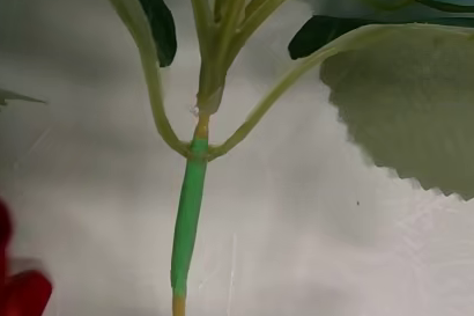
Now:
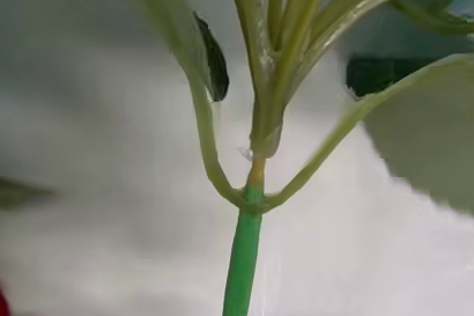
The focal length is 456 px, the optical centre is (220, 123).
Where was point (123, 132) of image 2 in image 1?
[86, 53]
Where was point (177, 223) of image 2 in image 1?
[145, 152]
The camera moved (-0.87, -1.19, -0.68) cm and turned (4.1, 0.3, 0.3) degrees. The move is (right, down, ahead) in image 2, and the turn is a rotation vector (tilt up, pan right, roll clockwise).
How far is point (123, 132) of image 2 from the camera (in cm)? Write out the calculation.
Match in image 1: (86, 53)
Lens distortion: small
Corrected for the turn = (86, 53) rotated by (-4.1, -0.3, -0.3) degrees = (84, 87)
Disparity in y = 87 - 132 = -45 px
Pixels from centre = 87 - 123 = -36 px
Depth = (focal length × move down - pixels from centre × move ahead) / disparity = (456 × (-1.19) - (-36) × (-0.68)) / (-45) = (-542.64 - 24.48) / (-45) = -567.12 / (-45) = 12.6 cm
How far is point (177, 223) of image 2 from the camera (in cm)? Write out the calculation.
Match in image 1: (145, 152)
Lens distortion: small
Corrected for the turn = (145, 152) rotated by (-4.1, -0.3, -0.3) degrees = (142, 185)
Disparity in y = 185 - 223 = -38 px
Pixels from centre = 185 - 123 = 62 px
Depth = (focal length × move down - pixels from centre × move ahead) / disparity = (456 × (-1.19) - 62 × (-0.68)) / (-38) = (-542.64 - (-42.16)) / (-38) = -500.48 / (-38) = 13.2 cm
